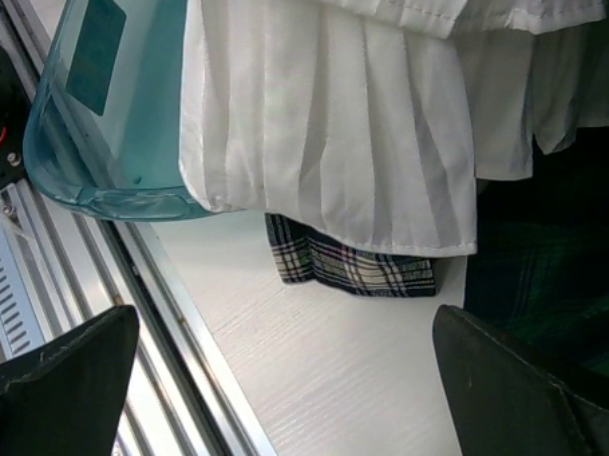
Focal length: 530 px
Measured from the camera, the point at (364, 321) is 39 centimeters away.
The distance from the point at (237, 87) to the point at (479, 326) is 11 centimeters.
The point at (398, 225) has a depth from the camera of 20 centimeters.
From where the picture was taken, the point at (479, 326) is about 12 centimeters away.
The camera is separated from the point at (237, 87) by 18 centimeters.
